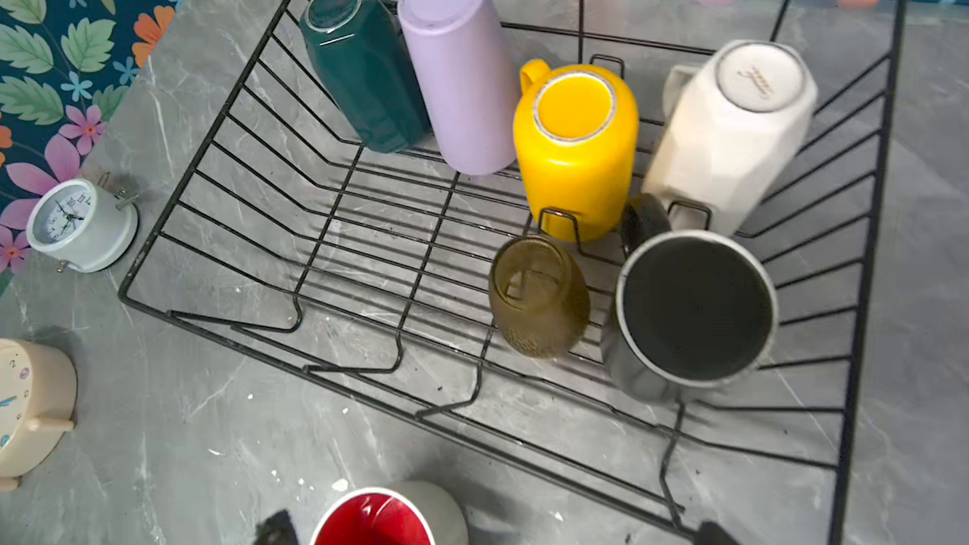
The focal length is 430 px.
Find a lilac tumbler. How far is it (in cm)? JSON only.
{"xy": [445, 7], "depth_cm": 27.4}
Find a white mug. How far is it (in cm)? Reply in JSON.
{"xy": [737, 106], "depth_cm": 23.3}
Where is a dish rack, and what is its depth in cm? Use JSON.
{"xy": [330, 245], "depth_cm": 42.0}
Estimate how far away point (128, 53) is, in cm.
61.5
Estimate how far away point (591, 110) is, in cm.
26.5
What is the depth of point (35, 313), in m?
0.473
